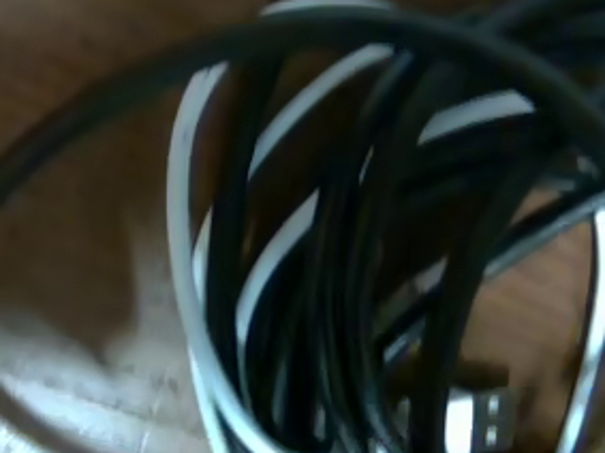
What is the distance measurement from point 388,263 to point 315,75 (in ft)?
0.109

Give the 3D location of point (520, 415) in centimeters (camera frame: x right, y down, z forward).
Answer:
(4.3, 3.8, 14.1)

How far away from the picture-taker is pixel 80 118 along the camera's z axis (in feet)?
0.323

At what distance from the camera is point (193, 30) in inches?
4.07

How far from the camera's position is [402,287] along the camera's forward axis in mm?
120

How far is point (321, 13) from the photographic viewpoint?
9.3 centimetres

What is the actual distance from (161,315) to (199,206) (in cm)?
1.9

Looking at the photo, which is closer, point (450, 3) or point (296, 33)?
point (296, 33)

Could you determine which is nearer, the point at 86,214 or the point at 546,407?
the point at 86,214

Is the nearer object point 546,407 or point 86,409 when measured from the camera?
point 86,409

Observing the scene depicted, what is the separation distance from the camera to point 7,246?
102mm

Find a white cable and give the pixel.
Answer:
(197,268)

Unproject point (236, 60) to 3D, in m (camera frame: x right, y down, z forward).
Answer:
(-0.010, -0.023, 0.098)

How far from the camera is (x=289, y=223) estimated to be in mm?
106

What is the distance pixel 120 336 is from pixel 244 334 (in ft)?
0.070

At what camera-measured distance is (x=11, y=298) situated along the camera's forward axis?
0.104m

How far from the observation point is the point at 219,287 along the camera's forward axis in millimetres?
106
